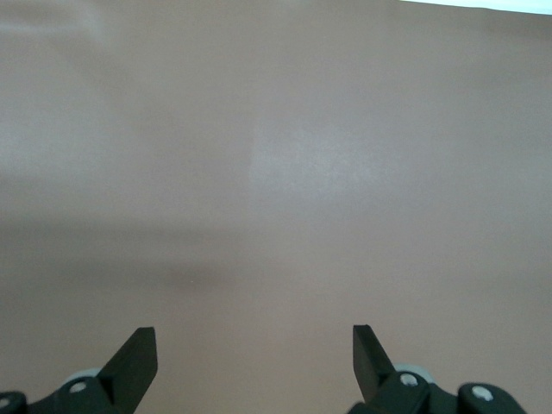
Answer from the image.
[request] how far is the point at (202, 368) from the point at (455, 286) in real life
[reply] 520 mm
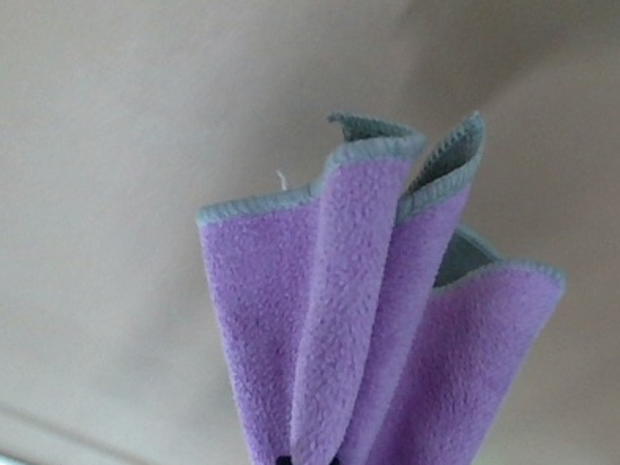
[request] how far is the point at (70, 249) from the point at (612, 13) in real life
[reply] 383 mm
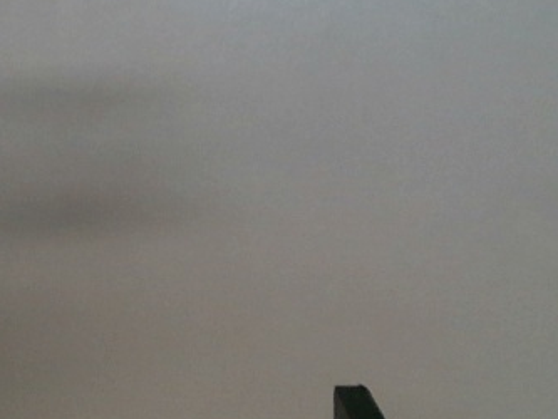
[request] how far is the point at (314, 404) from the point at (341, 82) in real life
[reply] 310 mm
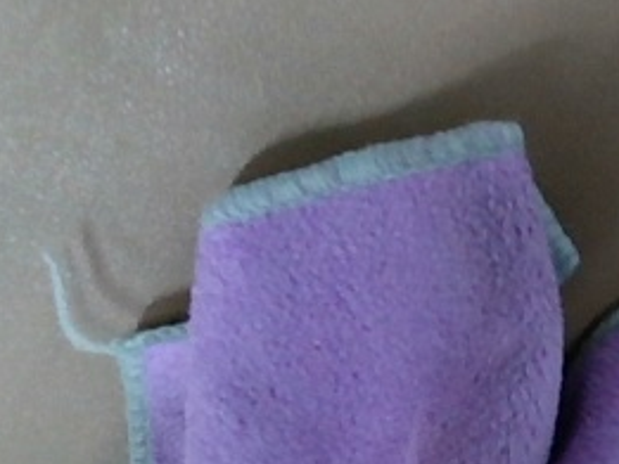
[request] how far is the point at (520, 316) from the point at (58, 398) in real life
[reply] 106 mm
